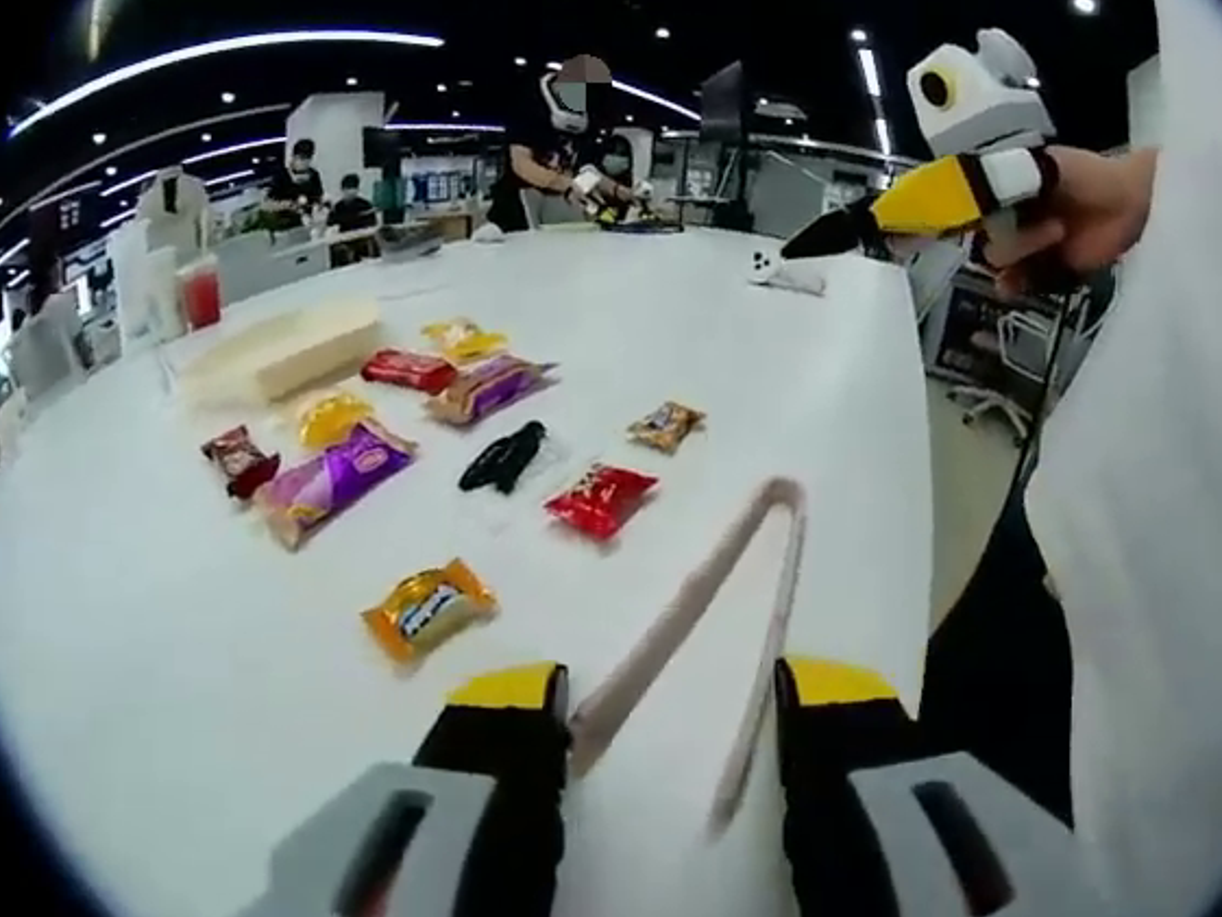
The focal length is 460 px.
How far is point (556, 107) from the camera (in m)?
1.315
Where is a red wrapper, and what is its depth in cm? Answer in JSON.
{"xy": [606, 497], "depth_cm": 18.2}
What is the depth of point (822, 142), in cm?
458.5
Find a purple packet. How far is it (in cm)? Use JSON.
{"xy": [314, 488], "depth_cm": 16.0}
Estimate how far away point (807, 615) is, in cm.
14.7
